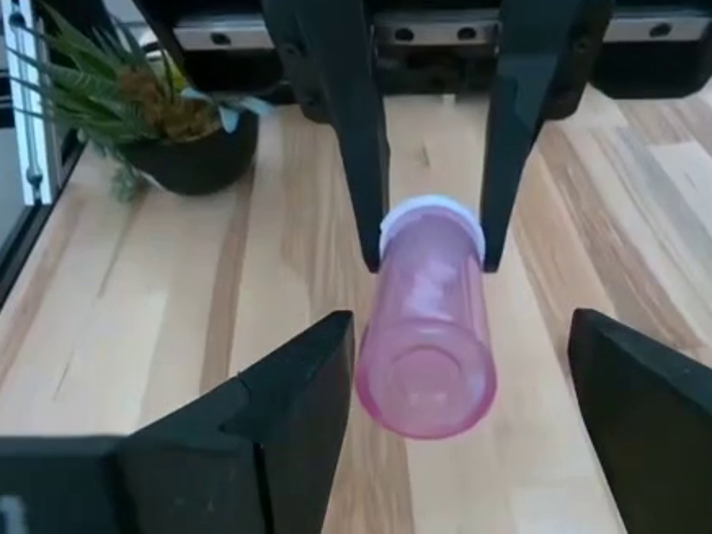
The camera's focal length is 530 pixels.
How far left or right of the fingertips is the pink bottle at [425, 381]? Left by 9 millimeters.
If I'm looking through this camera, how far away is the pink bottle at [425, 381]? 88 millimeters.
